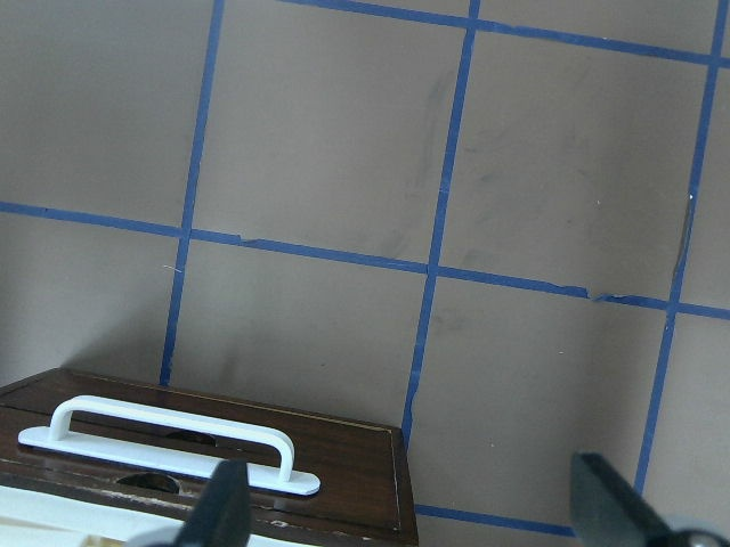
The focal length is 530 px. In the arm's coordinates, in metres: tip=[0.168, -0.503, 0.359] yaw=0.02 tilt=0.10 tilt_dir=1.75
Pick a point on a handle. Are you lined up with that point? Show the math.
Handle: pixel (54, 438)
Spot straight below the gripper: (387, 334)
Offset right in the picture ≈ -0.230 m
Offset up in the picture ≈ -0.049 m
Picture right, in the arm's axes = (cos(yaw), sin(yaw)) = (cos(0.02), sin(0.02)) = (1.000, 0.020)
Picture up, in the arm's axes = (-sin(yaw), cos(yaw)) = (-0.020, 1.000)
Move = offset right · picture right + offset up · picture up = -0.230 · (1.000, 0.020) + (-0.049) · (-0.020, 1.000) = (-0.229, -0.054) m
New position = tip + move = (0.168, -0.503) + (-0.229, -0.054) = (-0.061, -0.557) m
Distance to move = √((-0.229)² + (-0.054)²) = 0.235 m
Lined up (within 0.02 m)? 0.235 ≥ 0.02, so no
